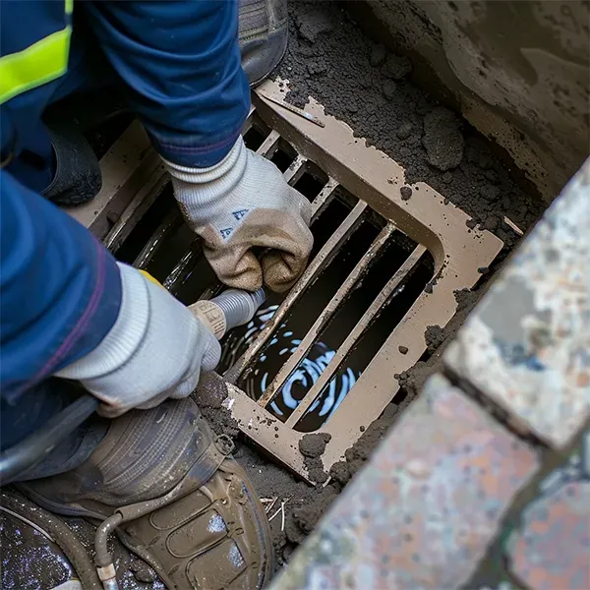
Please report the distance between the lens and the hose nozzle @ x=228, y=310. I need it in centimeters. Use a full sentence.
The hose nozzle @ x=228, y=310 appears at a camera distance of 119.3 cm.
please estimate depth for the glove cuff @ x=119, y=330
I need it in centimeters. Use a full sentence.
The range from the camera to the glove cuff @ x=119, y=330 is 98.6 cm.
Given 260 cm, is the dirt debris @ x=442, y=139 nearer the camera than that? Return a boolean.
true
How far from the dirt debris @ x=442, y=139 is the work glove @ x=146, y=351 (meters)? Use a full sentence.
The distance of the work glove @ x=146, y=351 from the dirt debris @ x=442, y=139 is about 0.430 m.
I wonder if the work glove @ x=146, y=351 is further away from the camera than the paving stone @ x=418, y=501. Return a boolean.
true
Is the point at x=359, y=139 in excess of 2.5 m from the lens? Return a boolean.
false
